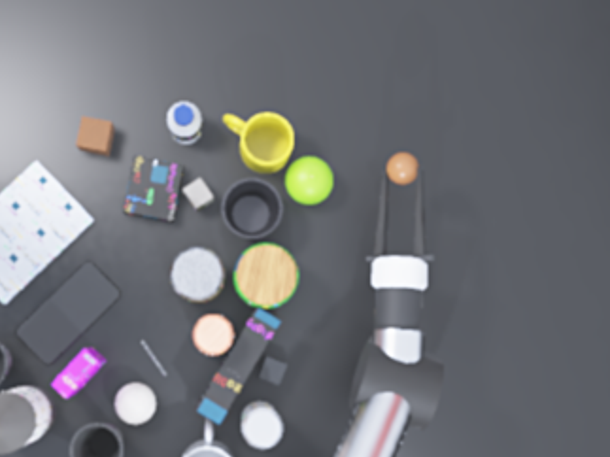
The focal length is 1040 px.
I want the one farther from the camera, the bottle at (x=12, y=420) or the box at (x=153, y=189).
As for the bottle at (x=12, y=420) and the box at (x=153, y=189), the farther away is the box.
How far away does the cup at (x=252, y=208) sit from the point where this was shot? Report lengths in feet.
The cup at (x=252, y=208) appears at a camera distance of 5.1 feet.
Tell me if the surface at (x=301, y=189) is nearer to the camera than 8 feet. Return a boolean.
True
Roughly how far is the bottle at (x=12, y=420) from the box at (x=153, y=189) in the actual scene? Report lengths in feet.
Between the bottle at (x=12, y=420) and the box at (x=153, y=189), the distance is 1.3 feet.
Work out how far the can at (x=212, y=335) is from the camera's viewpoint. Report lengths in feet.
From the look of it, the can at (x=212, y=335) is 4.6 feet from the camera.
